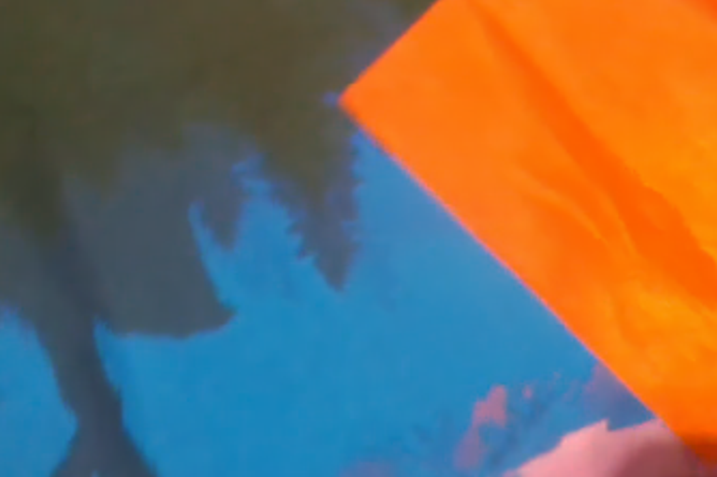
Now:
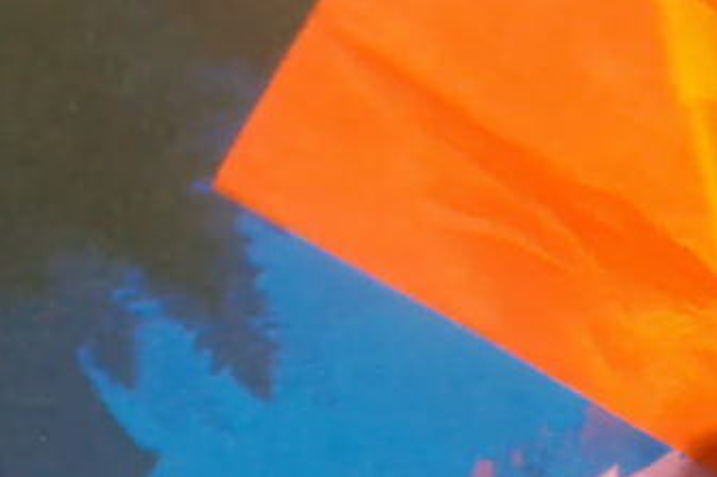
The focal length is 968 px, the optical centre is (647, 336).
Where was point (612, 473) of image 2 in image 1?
[602, 424]
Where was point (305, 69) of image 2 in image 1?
[440, 27]
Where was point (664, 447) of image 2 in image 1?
[649, 415]
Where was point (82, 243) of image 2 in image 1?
[217, 119]
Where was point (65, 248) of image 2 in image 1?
[202, 119]
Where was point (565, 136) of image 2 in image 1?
[638, 139]
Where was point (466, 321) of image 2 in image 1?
[517, 268]
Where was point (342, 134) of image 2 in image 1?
[456, 88]
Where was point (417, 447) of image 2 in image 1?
[449, 361]
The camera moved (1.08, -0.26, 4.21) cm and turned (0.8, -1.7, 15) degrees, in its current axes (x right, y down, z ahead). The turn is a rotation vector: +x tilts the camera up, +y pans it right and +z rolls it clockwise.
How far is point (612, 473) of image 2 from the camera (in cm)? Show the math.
Match in image 1: (602, 424)
Lens distortion: small
Without the rotation = (602, 424) rotated by (-0.8, 1.7, -15) degrees = (656, 442)
Parallax in x = 656 - 612 = 44 px
Pixels from centre = 656 - 647 = 9 px
Depth = (focal length × move right - pixels from centre × move ahead) / parallax = (968 × 1.08 - 9 × 4.21) / 44 = (1045.44 - 37.89) / 44 = 1007.55 / 44 = 22.9 cm
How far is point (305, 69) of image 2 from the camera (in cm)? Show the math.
Match in image 1: (440, 27)
Lens distortion: small
Without the rotation = (440, 27) rotated by (-0.8, 1.7, -15) degrees = (400, 103)
Parallax in x = 400 - 305 = 95 px
Pixels from centre = 400 - 647 = -247 px
Depth = (focal length × move right - pixels from centre × move ahead) / parallax = (968 × 1.08 - (-247) × 4.21) / 95 = (1045.44 - (-1039.87)) / 95 = 2085.31 / 95 = 22.0 cm
